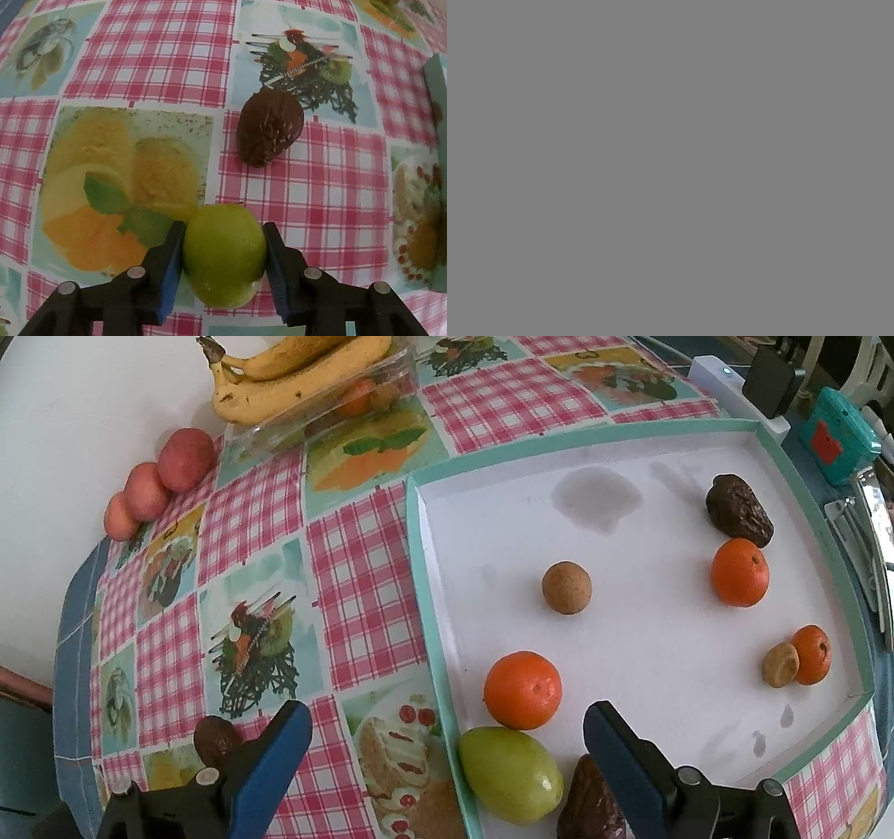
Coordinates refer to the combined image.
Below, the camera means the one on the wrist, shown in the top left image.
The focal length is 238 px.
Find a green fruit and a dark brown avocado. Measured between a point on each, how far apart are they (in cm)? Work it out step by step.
Green fruit: pixel (223, 256), depth ≈ 8.9 cm
Dark brown avocado: pixel (269, 127), depth ≈ 12.0 cm
Difference across the image ≈ 6.0 cm
Depth difference = 12.0 - 8.9 = 3.1 cm
Total distance = √(difference across the image² + depth difference²) = √(6.0² + 3.1²) = 6.8 cm
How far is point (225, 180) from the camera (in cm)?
13.5
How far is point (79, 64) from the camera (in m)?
0.152
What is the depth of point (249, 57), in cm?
16.0
